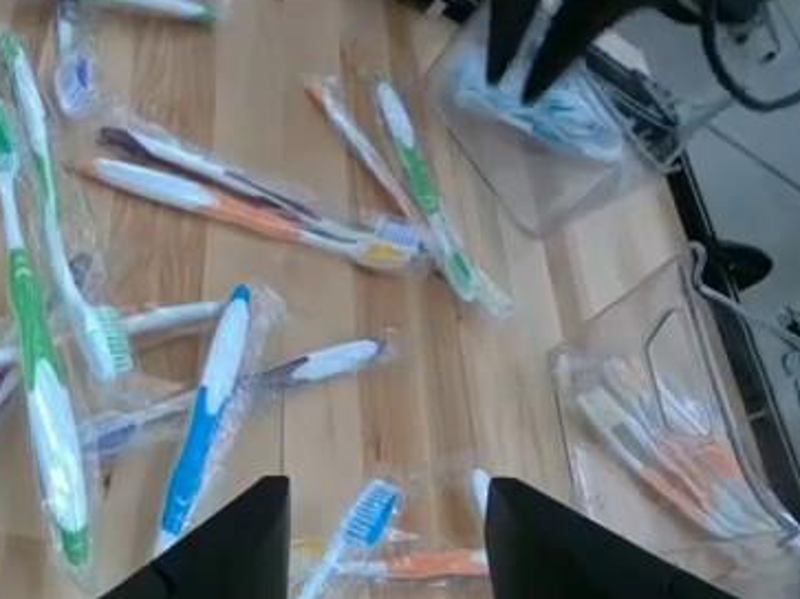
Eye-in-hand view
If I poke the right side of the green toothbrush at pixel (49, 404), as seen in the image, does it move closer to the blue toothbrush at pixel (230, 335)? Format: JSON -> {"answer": "no"}
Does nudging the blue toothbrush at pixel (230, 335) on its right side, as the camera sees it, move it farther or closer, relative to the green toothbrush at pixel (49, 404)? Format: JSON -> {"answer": "closer"}
